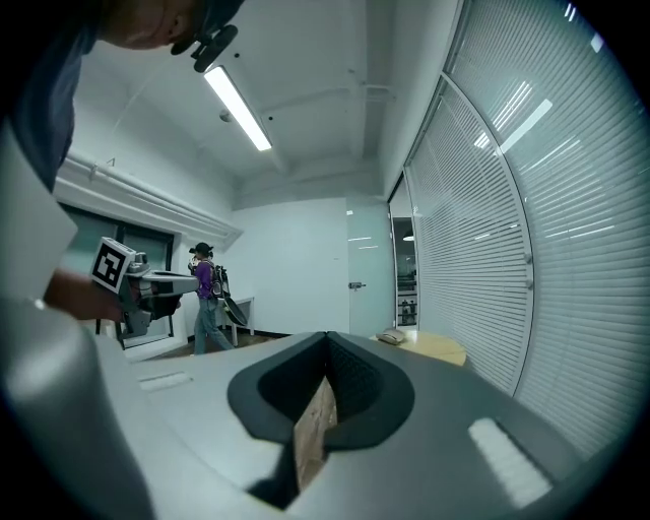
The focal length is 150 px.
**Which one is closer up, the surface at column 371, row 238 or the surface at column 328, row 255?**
The surface at column 371, row 238.

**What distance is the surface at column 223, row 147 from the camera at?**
2.0 meters.

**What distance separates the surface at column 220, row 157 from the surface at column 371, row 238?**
3.1 meters.

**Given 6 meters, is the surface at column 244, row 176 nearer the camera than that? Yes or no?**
Yes.

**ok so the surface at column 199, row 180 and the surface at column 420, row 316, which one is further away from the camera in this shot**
The surface at column 199, row 180.

